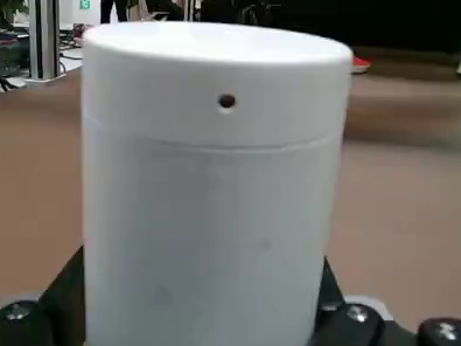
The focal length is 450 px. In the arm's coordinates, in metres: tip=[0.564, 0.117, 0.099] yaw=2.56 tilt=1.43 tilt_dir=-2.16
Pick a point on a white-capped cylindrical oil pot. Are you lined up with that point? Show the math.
White-capped cylindrical oil pot: pixel (207, 177)
Going straight down, the gripper lands: below the image
Error right in the image ≈ 0.003 m
Error up in the image ≈ -0.059 m (measured parallel to the ground, though from here the point appears above the landing spot)
Image right, in the arm's axes = (cos(yaw), sin(yaw)) = (cos(2.56), sin(2.56)) = (-0.836, 0.549)
Image up, in the arm's axes = (-sin(yaw), cos(yaw)) = (-0.549, -0.836)
Move = error right × image right + error up × image up = 0.003 × (-0.836, 0.549) + (-0.059) × (-0.549, -0.836) = (0.030, 0.051) m
New position = tip + move = (0.564, 0.117) + (0.030, 0.051) = (0.594, 0.168) m
Length of the move = √(0.030² + 0.051²) = 0.059 m
Lined up (within 0.02 m)? 0.059 ≥ 0.02, so no
